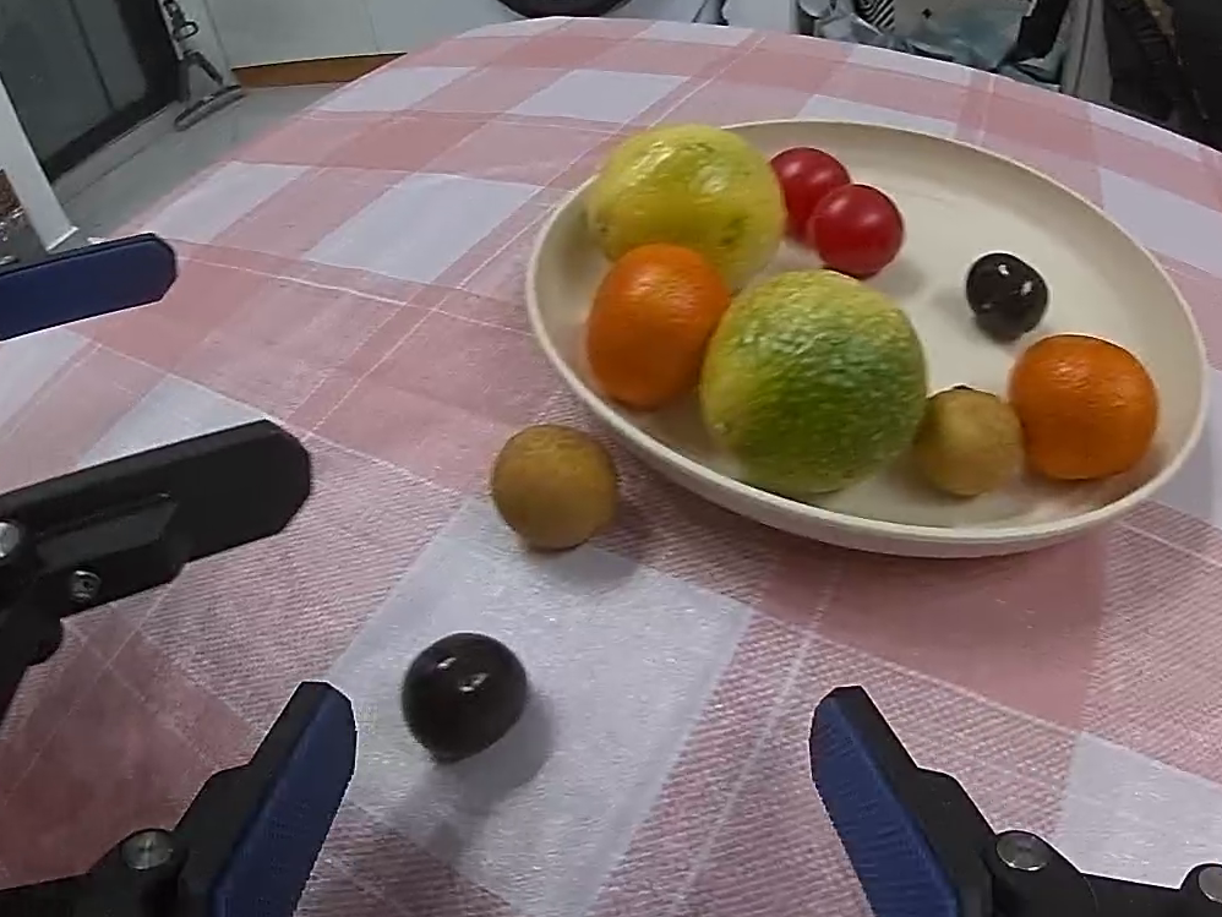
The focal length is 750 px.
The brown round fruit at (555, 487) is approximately 2.8 centimetres in width.
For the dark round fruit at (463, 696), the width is 2.6 centimetres.
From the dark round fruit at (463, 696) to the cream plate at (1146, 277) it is 23.5 centimetres.
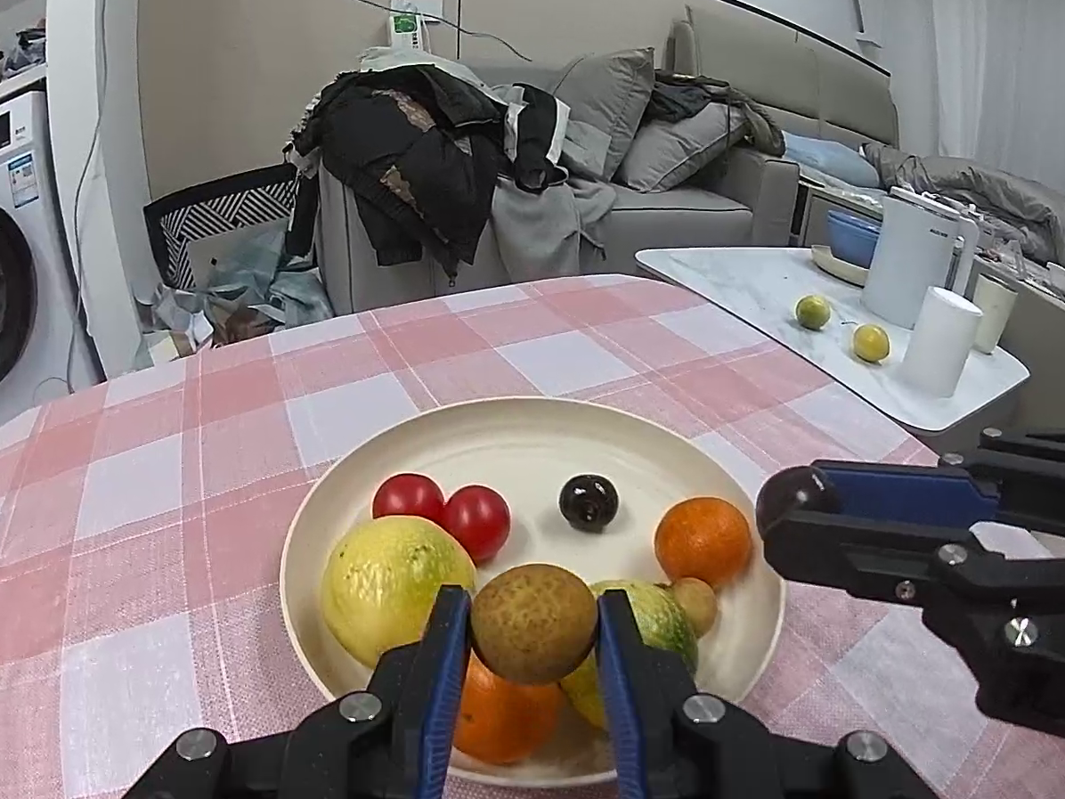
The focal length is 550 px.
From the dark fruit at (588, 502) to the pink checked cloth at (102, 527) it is 29.9 centimetres.
